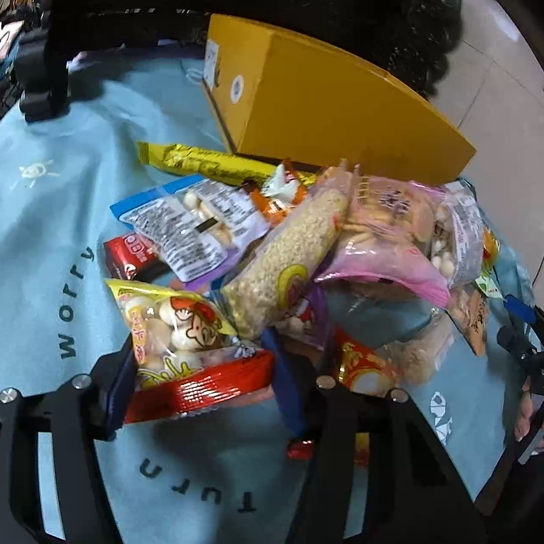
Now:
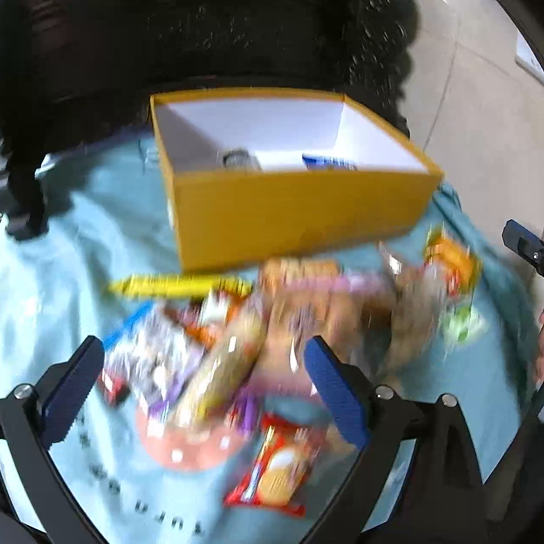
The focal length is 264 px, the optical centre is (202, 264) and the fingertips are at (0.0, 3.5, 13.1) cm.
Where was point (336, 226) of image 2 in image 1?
[392, 156]
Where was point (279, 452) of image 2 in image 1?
[363, 372]
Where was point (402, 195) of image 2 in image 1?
[448, 152]
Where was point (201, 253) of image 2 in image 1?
[267, 130]
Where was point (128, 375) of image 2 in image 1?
[163, 237]
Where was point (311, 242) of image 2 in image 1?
[368, 163]
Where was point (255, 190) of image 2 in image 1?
[343, 74]
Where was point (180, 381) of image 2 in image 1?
[241, 248]
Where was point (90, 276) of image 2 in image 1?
[119, 145]
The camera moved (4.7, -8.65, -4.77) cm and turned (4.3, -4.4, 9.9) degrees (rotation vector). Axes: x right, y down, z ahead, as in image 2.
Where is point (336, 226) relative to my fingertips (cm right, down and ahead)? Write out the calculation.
Same point in image 1: (392, 156)
Lens distortion: too large to triangulate
Depth by eye ≈ 23.7 cm
Right of the camera ≈ 13.3 cm
Down from the camera ≈ -3.8 cm
Offset = (right, down, depth) − fingertips = (13.3, -3.8, 23.7) − (0.0, 3.5, 13.1) = (13.3, -7.3, 10.6) cm
Between the fingers? no
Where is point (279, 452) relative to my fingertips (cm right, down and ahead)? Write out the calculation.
Same point in image 1: (363, 372)
Lens distortion: too large to triangulate
Depth by eye ≈ 14.9 cm
Right of the camera ≈ 5.5 cm
Down from the camera ≈ 13.7 cm
Offset = (right, down, depth) − fingertips = (5.5, 13.7, 14.9) − (0.0, 3.5, 13.1) = (5.5, 10.2, 1.8) cm
Between the fingers? no
